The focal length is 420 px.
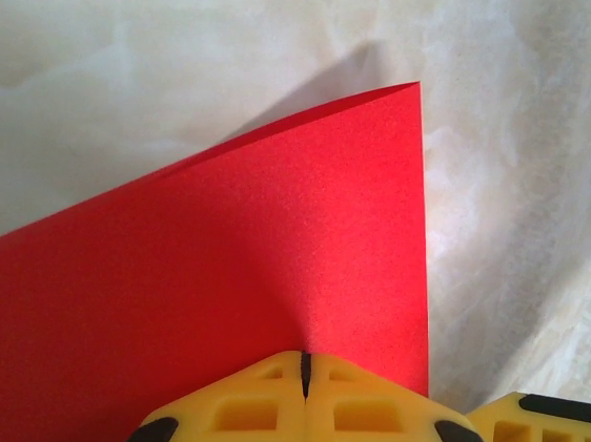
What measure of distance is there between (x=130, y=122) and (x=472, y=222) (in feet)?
0.355

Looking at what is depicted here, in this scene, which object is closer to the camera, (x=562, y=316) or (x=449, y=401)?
(x=449, y=401)

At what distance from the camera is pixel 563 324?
22.1cm

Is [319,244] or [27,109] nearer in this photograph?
[27,109]

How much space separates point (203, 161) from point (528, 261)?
153 millimetres

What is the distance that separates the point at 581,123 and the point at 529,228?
0.171ft

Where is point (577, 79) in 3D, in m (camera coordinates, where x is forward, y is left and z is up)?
(0.157, -0.109, 0.055)

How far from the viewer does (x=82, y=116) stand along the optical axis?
0.057 m

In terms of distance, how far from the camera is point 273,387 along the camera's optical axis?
74 millimetres

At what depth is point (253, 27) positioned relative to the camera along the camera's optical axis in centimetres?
6.9

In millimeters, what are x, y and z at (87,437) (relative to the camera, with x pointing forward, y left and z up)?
(68, 34, -36)

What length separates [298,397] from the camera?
0.232ft

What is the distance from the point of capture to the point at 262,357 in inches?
3.39

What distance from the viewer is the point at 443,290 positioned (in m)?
0.129

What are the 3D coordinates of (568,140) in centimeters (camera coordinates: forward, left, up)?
(16.5, -11.1, 3.3)

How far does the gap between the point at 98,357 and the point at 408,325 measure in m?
0.084

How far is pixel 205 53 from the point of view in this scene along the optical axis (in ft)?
0.214

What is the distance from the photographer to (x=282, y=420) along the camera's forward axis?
6.4 centimetres

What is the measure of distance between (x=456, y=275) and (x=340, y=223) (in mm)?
63

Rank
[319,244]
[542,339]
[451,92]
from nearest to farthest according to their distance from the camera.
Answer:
1. [319,244]
2. [451,92]
3. [542,339]

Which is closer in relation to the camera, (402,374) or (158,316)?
(158,316)

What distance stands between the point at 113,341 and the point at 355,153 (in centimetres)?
5.7

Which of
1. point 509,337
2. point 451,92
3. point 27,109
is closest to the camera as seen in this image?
point 27,109
